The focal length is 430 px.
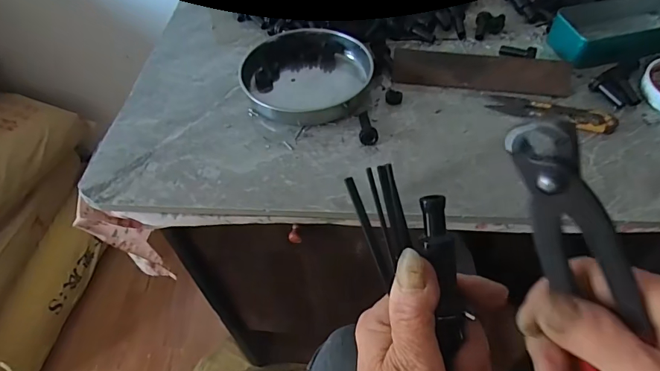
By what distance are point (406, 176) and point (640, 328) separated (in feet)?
0.763

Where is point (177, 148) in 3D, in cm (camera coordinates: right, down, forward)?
(-15.4, -3.7, 43.2)

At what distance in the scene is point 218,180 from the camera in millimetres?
402

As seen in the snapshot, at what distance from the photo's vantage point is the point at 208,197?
1.274 ft

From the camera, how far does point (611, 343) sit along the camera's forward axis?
0.176 meters

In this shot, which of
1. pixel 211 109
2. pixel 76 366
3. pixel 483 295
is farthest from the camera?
pixel 76 366

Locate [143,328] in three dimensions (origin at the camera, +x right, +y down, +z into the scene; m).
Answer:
(-0.494, 0.378, 1.129)

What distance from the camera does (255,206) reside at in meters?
0.377

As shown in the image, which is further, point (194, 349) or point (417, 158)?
point (194, 349)

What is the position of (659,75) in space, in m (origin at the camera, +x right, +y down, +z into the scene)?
(0.352, -0.117, 0.455)

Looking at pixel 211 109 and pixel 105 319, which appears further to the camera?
pixel 105 319

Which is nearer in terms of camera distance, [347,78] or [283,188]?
[283,188]

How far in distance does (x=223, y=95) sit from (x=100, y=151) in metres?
0.141

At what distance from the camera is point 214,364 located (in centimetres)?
102.3

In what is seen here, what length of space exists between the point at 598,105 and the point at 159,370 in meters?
1.088

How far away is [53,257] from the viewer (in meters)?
1.103

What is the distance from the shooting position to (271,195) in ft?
1.261

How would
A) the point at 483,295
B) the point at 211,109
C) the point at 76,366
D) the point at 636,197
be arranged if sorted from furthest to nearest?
the point at 76,366 → the point at 211,109 → the point at 636,197 → the point at 483,295

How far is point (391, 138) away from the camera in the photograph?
425 mm

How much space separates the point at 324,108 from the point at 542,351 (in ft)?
1.027

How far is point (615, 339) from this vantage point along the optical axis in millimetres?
176

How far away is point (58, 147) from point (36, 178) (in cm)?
9.4

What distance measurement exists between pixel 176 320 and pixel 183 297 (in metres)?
0.062
